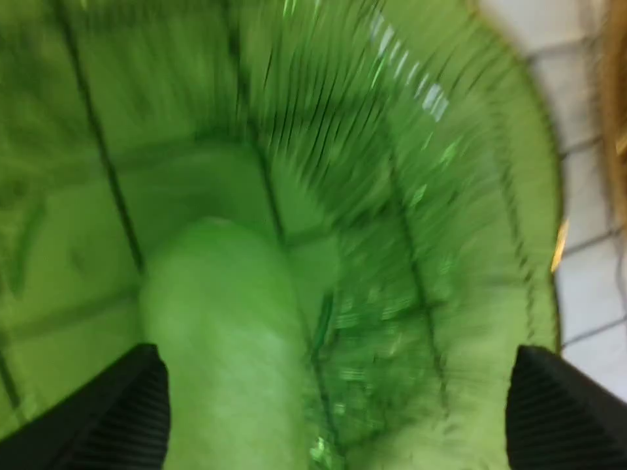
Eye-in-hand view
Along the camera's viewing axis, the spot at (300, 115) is 19.7 cm out.
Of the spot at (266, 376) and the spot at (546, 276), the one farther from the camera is the spot at (546, 276).
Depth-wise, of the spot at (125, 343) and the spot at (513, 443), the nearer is the spot at (513, 443).
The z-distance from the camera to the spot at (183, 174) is 18.6 cm.
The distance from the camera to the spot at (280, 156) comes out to 19.6 cm.
